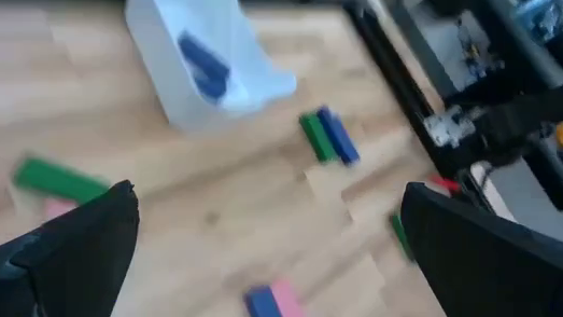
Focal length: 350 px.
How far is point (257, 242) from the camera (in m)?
0.383
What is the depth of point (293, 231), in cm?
41.4
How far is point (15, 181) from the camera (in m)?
0.276
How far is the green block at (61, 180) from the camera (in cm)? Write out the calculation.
True size ≈ 2.4 cm
Endpoints: (57, 195), (65, 167)
Apparent size = sqrt((65 - 57)^2 + (195 - 167)^2) = 29 px
Depth = focal length * true size / apparent size = 350 * 2.4 / 29 = 29.0 cm
